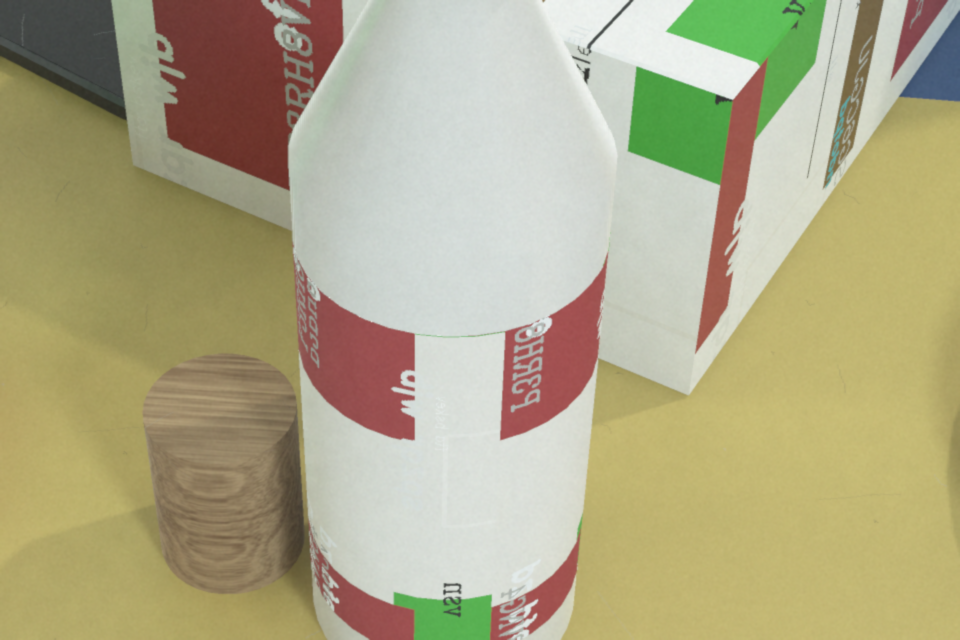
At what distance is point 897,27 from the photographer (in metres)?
0.555

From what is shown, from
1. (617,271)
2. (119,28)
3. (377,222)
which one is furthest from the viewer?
(119,28)

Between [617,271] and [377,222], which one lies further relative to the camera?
[617,271]

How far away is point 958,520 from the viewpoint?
465 millimetres

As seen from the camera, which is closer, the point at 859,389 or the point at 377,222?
the point at 377,222

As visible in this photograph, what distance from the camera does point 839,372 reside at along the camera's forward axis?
503 millimetres

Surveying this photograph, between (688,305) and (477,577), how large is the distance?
0.113 metres

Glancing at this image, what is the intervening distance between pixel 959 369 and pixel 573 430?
0.168m

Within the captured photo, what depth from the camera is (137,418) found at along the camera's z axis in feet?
1.587

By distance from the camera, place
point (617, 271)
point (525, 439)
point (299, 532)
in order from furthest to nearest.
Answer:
point (617, 271), point (299, 532), point (525, 439)

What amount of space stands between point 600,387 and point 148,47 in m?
0.161

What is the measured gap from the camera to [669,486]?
1.546 feet

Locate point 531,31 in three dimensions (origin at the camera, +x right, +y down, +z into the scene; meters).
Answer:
(0.009, -0.051, 0.325)

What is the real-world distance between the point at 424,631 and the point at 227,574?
5.8cm

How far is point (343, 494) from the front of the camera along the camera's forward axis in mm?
387

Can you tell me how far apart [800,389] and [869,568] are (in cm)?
6.2

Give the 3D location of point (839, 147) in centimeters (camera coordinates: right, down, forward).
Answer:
(10.7, -5.1, 54.6)

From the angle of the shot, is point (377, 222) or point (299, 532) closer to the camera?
point (377, 222)

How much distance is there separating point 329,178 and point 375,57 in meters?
0.025

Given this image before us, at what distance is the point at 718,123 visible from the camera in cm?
43.3

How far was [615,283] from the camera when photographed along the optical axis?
483 millimetres

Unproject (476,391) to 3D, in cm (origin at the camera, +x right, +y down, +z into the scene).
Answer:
(-0.1, 1.4, 35.4)

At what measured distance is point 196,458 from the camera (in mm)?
411
